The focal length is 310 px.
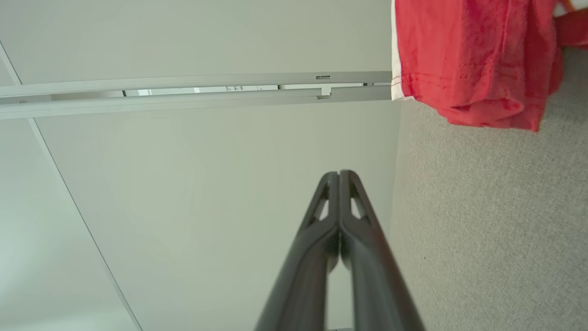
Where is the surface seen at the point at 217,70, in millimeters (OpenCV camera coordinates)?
(-185, -232, 764)

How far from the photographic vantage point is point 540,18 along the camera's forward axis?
0.118 meters

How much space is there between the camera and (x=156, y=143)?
86.7 cm

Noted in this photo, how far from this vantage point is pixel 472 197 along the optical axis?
0.246 meters

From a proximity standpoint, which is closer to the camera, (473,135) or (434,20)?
(434,20)

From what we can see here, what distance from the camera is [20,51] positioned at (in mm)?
760

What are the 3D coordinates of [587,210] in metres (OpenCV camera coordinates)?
(0.154, 0.024, 0.143)

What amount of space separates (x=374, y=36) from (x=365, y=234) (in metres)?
0.735

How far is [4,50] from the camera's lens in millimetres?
765

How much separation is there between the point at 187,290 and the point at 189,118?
66.2 cm

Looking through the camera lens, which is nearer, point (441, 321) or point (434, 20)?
point (434, 20)

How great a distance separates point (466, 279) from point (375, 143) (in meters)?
0.603

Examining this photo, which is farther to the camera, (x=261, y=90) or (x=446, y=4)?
(x=261, y=90)

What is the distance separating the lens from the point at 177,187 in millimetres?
935

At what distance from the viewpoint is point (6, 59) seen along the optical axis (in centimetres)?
77.7

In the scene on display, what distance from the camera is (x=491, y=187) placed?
21.9 cm

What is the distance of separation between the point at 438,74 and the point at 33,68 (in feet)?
3.114
